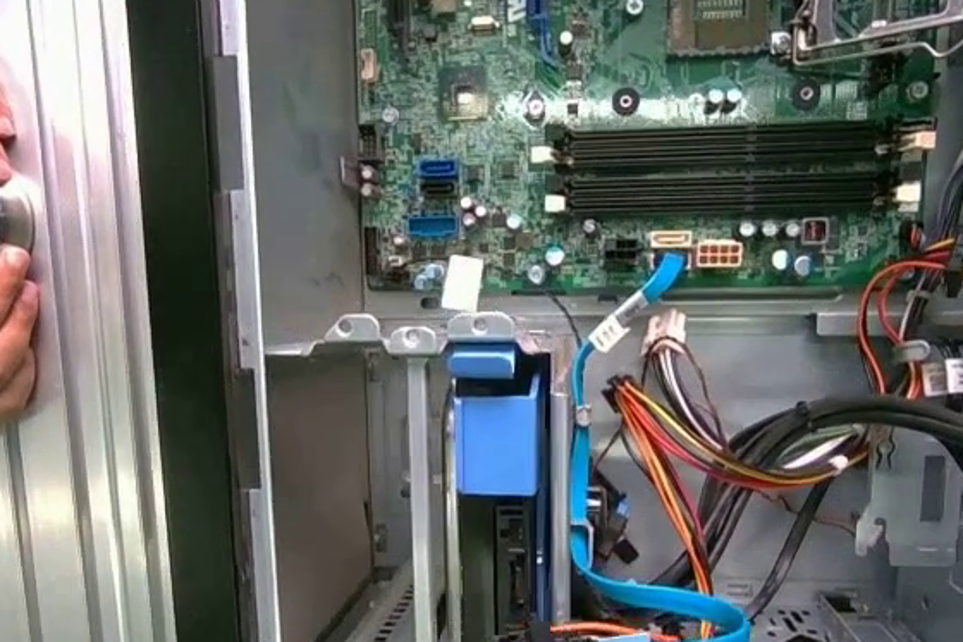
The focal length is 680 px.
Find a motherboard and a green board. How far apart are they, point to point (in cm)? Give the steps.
Motherboard: pixel (561, 135), depth ≈ 28.6 cm
Green board: pixel (451, 95), depth ≈ 30.9 cm
Offset in the image plane ≈ 5.5 cm
Depth offset = 30.9 − 28.6 = 2.3 cm
Straight-line distance = √(offset in the image plane² + depth offset²) = √(5.5² + 2.3²) = 6.0 cm
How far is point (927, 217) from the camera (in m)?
0.29
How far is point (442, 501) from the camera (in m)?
0.19
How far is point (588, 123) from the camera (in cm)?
30.2
